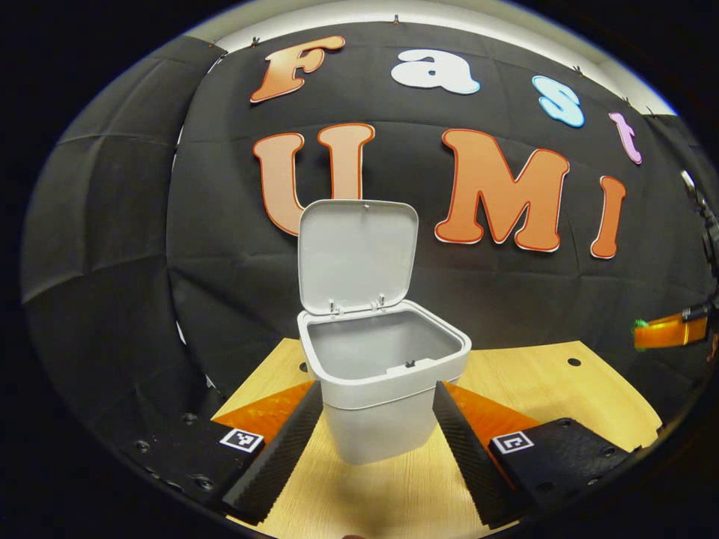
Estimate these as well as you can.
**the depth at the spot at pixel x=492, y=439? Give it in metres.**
Depth: 0.062 m.

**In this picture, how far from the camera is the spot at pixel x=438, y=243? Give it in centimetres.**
Roughly 56.1 cm from the viewpoint.

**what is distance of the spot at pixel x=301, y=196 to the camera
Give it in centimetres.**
Looks like 57.8 cm.

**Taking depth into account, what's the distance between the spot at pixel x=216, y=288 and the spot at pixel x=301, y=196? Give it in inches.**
16.5 in

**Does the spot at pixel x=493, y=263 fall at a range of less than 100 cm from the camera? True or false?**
true

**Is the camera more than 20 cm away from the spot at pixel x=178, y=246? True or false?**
true

